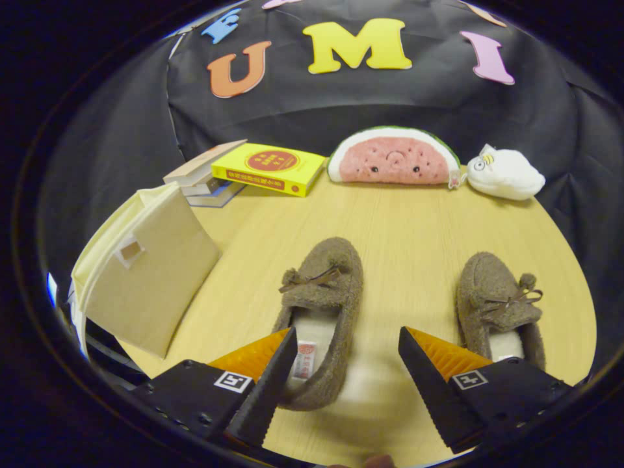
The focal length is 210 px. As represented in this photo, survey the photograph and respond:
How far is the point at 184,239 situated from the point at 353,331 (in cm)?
27.3

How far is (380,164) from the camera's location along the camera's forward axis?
15.72 inches

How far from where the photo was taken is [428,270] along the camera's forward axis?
0.798 ft

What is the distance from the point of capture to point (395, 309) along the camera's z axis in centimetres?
21.0

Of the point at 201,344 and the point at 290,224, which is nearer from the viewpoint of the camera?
the point at 201,344

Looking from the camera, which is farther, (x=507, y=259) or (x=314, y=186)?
(x=314, y=186)

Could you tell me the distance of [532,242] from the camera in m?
0.22

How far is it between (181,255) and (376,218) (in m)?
0.34

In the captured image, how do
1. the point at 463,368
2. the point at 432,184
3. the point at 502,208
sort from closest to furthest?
the point at 463,368 < the point at 502,208 < the point at 432,184

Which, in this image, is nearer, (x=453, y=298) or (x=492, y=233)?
(x=453, y=298)

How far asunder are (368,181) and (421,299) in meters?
0.33

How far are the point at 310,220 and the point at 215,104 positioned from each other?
33.93 inches

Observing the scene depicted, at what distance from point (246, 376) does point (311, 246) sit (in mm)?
263

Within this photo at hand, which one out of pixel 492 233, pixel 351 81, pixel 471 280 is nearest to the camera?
pixel 471 280

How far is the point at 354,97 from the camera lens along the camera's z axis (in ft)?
1.83

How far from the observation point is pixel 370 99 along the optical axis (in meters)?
0.55

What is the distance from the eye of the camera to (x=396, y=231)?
0.32m

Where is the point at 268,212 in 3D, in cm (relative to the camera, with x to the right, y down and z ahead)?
(-9.5, -5.3, 44.7)

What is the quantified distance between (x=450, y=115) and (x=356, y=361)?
2.609ft

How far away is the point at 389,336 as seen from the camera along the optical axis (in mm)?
184

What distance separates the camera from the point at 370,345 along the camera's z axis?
0.18 meters

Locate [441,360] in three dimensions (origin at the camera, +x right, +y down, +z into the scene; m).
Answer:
(0.065, 0.080, 0.077)

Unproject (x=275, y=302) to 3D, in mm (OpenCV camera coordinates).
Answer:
(-49, 99, 252)
